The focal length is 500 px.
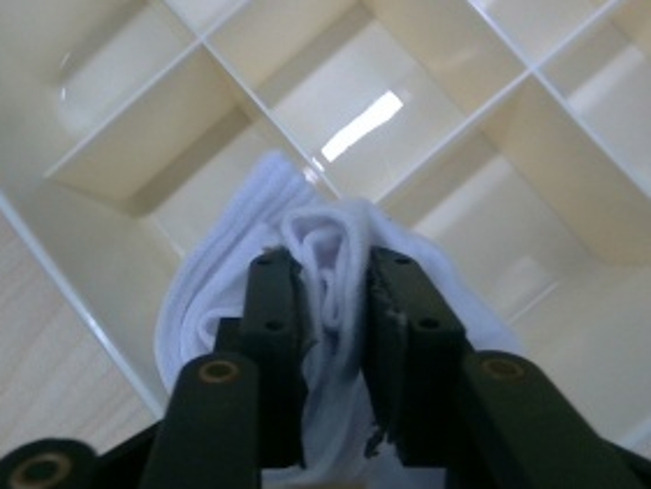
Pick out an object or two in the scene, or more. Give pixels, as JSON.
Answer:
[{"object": "rolled white sock", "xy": [262, 202]}]

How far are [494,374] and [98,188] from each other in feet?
0.451

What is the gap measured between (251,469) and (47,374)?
0.165m

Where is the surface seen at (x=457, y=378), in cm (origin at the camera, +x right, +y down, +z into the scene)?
(1.9, 1.9, 7.3)

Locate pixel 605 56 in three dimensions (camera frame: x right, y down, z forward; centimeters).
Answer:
(9.4, -6.3, 17.7)

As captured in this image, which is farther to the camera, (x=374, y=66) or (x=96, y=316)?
(x=374, y=66)

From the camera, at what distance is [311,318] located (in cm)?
9.3

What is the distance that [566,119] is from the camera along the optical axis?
0.132 m

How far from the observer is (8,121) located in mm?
142

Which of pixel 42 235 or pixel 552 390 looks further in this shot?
pixel 42 235

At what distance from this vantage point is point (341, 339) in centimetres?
9.2

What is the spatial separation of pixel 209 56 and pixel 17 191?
6.4 centimetres

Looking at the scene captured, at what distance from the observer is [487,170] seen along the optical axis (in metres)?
0.177

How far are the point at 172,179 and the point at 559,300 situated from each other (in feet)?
0.463

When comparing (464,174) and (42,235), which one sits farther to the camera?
(464,174)

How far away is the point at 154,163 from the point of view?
0.173 m

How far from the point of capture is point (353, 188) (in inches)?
7.01

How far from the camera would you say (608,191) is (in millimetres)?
141
